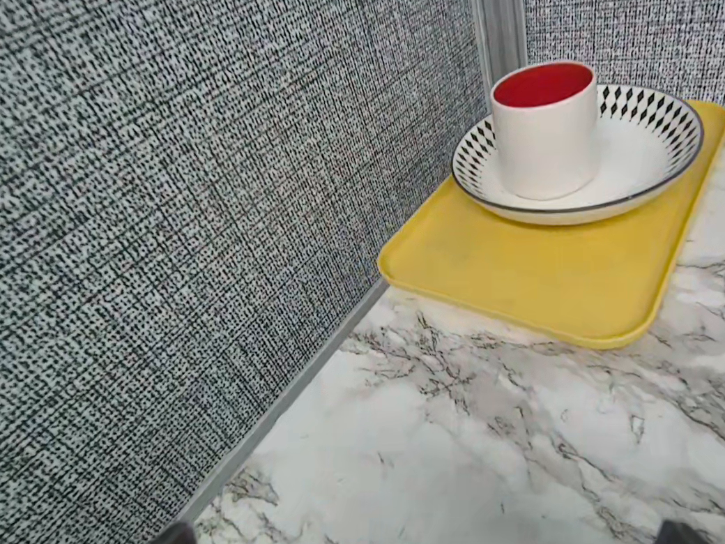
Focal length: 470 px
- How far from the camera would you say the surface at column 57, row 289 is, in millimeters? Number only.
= 279
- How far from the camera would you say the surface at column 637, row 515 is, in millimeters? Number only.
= 204
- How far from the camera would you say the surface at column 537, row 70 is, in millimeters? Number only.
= 376
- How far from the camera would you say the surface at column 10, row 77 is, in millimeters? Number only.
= 246
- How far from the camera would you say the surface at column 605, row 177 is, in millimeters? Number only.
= 373
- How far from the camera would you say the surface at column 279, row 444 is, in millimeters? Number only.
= 307
